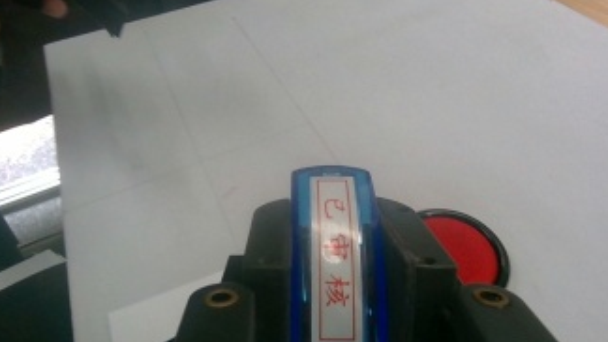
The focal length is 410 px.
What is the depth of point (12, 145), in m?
1.462
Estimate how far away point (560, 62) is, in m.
0.350
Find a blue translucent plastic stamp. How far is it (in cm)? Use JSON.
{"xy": [336, 250], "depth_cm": 8.8}
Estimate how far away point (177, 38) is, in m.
0.428
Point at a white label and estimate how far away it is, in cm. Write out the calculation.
Location: (336, 280)
Opposite edges: (313, 263), (360, 262)
Apparent span = √((360 − 313)² + (263 − 262)²) = 47 px
Actual span ≈ 1.0 cm
Distance from the camera = focal length × actual span ÷ apparent span = 410 × 1.0 ÷ 47 = 8.7 cm
